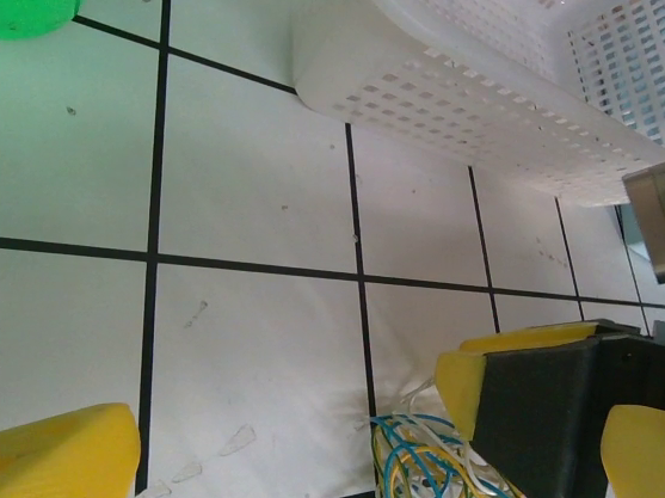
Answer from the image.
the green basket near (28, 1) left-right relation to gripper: left
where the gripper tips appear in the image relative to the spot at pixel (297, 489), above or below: above
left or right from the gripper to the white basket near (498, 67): right
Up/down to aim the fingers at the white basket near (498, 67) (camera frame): up
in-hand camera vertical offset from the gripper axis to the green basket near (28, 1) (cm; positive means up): 8
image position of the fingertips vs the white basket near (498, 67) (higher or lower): lower
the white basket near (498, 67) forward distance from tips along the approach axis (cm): 11
